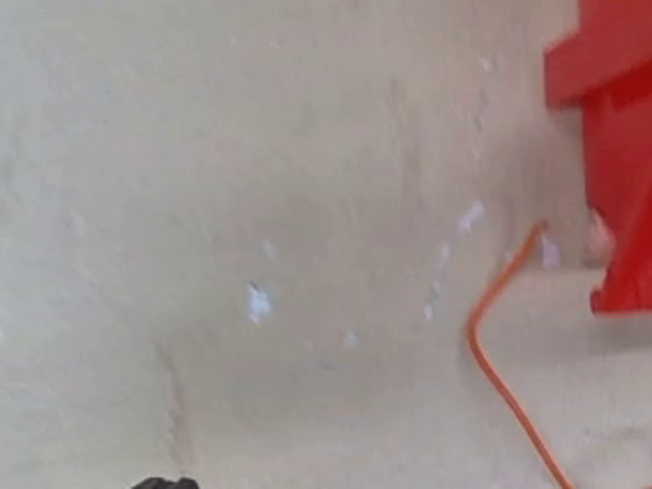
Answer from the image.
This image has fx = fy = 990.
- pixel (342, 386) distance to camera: 233 mm
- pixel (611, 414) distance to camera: 241 mm
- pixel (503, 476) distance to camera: 237 mm
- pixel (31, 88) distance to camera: 228 mm
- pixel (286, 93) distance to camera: 234 mm
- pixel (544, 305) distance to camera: 240 mm
